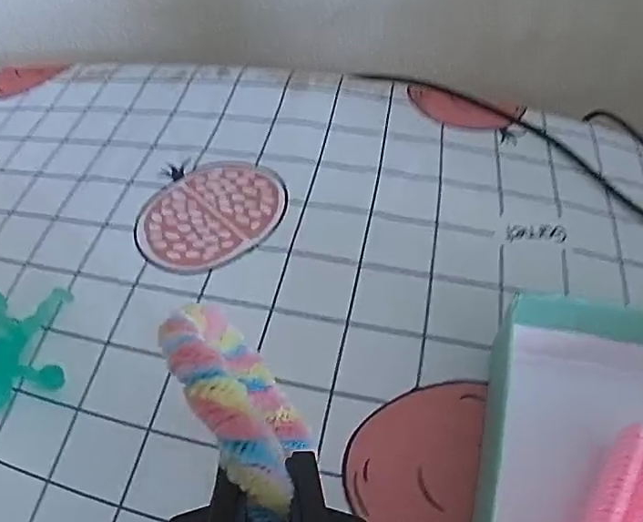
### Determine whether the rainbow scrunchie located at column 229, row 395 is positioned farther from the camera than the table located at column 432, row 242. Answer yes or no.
No.

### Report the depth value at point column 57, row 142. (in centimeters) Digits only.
26.2

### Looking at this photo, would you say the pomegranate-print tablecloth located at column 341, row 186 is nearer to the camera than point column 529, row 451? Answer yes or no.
No.

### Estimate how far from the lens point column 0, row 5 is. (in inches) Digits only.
12.3

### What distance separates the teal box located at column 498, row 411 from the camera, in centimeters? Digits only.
15.5

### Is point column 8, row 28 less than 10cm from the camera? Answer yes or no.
No.

